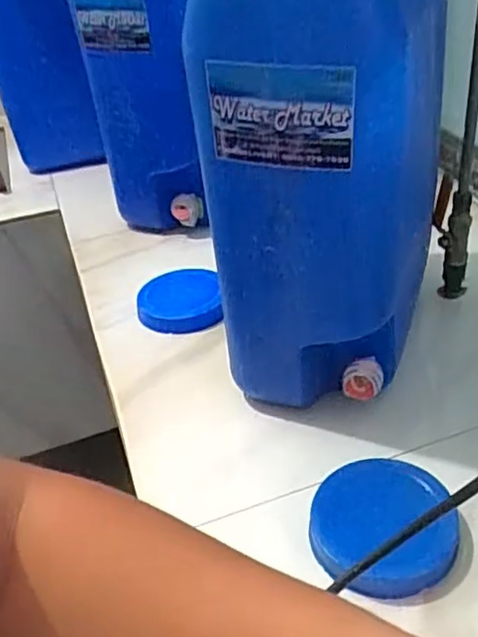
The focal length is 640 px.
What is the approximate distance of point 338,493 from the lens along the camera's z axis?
0.52 m

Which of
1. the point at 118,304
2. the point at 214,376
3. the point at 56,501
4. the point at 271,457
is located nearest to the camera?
the point at 56,501

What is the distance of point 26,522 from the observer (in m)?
0.30

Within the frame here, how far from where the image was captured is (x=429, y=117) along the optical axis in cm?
56.4

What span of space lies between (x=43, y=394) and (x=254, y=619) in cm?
96.0

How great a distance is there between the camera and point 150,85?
2.904 feet

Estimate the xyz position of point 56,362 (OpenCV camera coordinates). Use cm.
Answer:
(-32.0, 7.9, 114.3)

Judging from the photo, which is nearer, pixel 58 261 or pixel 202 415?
pixel 202 415

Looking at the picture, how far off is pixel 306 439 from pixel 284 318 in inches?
4.87

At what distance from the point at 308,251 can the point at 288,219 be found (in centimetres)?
3.4

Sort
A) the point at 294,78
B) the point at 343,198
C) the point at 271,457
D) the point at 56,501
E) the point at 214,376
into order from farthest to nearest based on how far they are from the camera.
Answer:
1. the point at 214,376
2. the point at 271,457
3. the point at 343,198
4. the point at 294,78
5. the point at 56,501

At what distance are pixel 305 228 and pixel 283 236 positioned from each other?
0.074ft

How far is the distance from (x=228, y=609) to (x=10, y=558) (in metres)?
0.10

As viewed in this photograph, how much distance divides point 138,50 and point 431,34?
42.7 centimetres

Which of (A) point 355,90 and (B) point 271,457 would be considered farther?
(B) point 271,457

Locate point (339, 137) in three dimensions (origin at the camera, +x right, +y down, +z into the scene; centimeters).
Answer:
(7.1, -12.8, 45.4)

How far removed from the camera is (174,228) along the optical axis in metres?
1.01

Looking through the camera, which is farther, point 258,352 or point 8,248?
point 8,248

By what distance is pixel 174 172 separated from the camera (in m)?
0.99

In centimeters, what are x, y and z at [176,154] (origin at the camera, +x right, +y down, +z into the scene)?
(-9.1, -24.2, 96.5)

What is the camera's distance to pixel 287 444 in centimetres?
61.3

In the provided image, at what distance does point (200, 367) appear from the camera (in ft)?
2.30

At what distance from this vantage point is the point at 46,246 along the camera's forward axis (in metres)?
1.11
